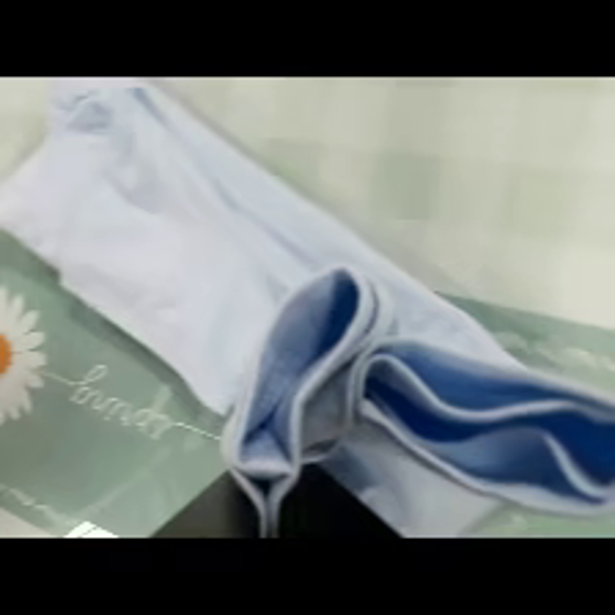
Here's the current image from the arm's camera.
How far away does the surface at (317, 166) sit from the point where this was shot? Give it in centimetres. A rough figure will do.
42 centimetres
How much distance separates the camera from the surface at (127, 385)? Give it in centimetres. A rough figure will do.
44 centimetres
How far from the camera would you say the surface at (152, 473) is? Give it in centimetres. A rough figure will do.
43 centimetres
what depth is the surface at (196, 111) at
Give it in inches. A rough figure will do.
18 inches
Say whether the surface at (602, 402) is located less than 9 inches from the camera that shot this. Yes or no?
no
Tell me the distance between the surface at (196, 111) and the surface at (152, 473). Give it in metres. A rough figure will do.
0.27 metres
